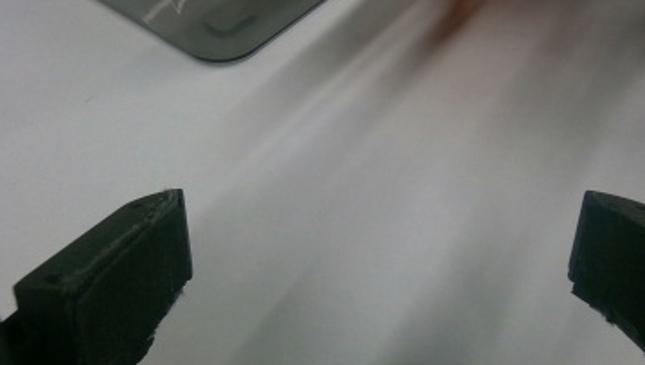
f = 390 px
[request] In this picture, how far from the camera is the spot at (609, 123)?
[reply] around 0.17 metres
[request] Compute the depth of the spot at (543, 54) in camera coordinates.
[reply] around 0.19 metres
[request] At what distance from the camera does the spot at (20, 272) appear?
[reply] around 0.14 metres
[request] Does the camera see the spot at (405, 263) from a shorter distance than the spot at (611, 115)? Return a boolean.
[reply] true
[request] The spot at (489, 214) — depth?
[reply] around 0.14 metres
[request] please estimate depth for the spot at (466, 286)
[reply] around 0.13 metres
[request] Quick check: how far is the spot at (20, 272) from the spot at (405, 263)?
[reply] around 0.13 metres
